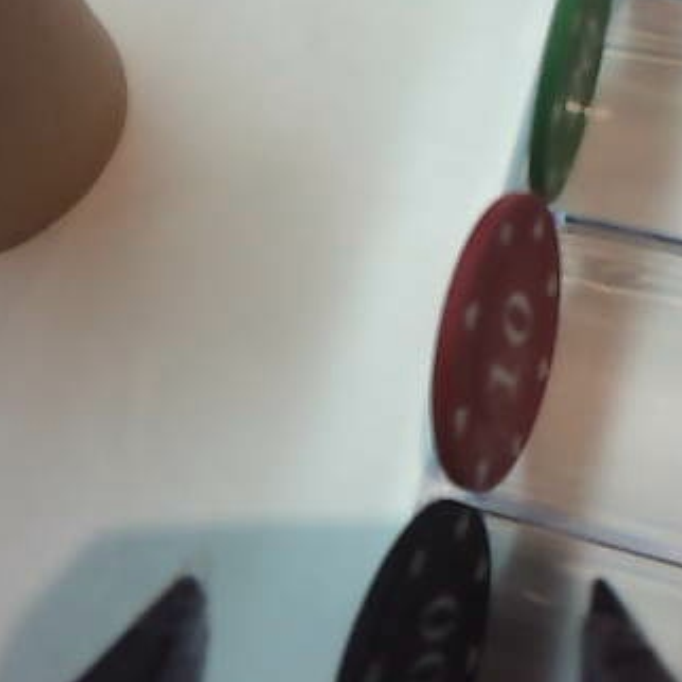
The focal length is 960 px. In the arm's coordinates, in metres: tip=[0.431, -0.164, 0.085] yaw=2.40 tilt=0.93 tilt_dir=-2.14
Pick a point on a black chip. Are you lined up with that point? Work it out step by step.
Black chip: pixel (414, 627)
Going straight down, the gripper lands at: (400, 617)
Error right in the image ≈ 0.001 m
Error up in the image ≈ -0.001 m
Image right, in the arm's axes = (cos(yaw), sin(yaw)) = (cos(2.40), sin(2.40)) = (-0.737, 0.675)
Image up, in the arm's axes = (-sin(yaw), cos(yaw)) = (-0.675, -0.737)
Move = error right * image right + error up * image up = 0.001 * (-0.737, 0.675) + (-0.001) * (-0.675, -0.737) = (0.000, 0.001) m
New position = tip + move = (0.431, -0.164) + (0.000, 0.001) = (0.431, -0.163) m
Length of the move = sqrt(0.000^2 + 0.001^2) = 0.001 m
Lined up (within 0.02 m)? 0.001 < 0.02, so yes
